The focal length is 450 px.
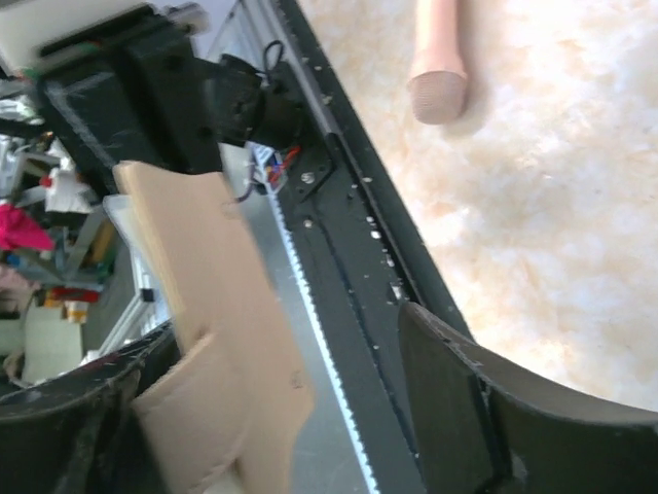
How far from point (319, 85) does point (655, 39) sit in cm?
34.5

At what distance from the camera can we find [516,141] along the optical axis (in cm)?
35.2

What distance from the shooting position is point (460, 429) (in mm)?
90

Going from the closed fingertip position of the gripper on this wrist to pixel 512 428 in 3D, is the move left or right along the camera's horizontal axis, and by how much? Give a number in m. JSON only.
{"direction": "right", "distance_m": 0.036}

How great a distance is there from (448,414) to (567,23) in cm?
34.5

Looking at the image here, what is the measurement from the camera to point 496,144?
14.36 inches

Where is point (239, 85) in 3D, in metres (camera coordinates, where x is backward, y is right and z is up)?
(-0.460, -0.094, 0.167)

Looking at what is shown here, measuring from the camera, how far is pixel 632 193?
0.953 ft

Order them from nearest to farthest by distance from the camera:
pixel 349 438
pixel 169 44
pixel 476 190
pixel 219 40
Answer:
pixel 169 44
pixel 476 190
pixel 349 438
pixel 219 40

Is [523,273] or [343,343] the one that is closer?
[523,273]

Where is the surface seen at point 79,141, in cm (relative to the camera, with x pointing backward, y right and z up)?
(-17.7, -10.1, 4.3)

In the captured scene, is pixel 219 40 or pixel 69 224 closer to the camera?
pixel 219 40

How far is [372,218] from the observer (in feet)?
1.50

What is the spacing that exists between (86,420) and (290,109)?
50.2 centimetres

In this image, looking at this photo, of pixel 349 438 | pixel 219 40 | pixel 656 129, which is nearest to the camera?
pixel 656 129

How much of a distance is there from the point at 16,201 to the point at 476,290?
305.3 cm

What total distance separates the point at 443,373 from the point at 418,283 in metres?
0.32

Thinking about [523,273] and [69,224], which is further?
[69,224]

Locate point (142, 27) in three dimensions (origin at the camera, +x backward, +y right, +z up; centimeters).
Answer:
(-16.8, -7.2, 8.4)

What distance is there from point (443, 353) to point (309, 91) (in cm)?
49.9

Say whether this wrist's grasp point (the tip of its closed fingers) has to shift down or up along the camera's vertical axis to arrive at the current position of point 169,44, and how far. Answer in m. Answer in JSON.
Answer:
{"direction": "up", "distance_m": 0.099}

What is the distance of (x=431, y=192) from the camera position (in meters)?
0.41

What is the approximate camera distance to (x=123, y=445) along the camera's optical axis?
0.08 m

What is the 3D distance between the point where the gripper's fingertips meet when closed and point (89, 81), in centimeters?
11.3

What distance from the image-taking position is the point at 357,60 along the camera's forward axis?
0.50 meters

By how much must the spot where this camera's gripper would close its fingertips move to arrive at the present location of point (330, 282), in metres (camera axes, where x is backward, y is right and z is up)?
(-0.334, 0.010, -0.017)

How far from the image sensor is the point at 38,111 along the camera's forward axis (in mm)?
164
